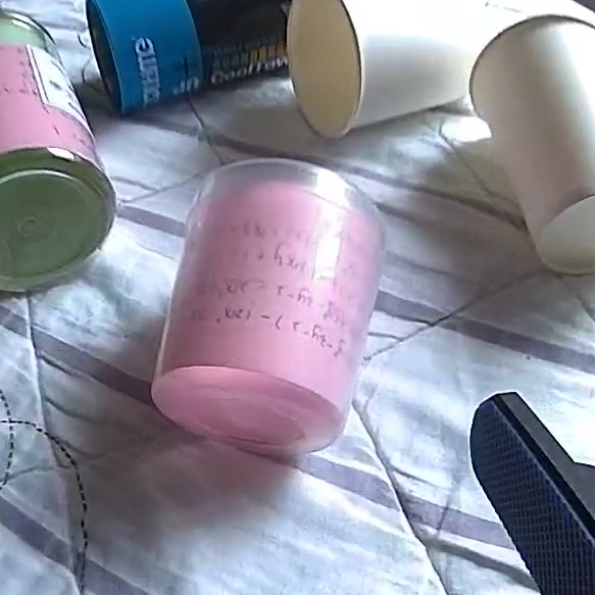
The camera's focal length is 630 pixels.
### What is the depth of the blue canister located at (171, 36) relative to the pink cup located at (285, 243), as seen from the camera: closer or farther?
farther

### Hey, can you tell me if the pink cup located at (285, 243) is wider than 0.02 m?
yes

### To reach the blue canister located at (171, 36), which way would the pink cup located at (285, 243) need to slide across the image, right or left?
left

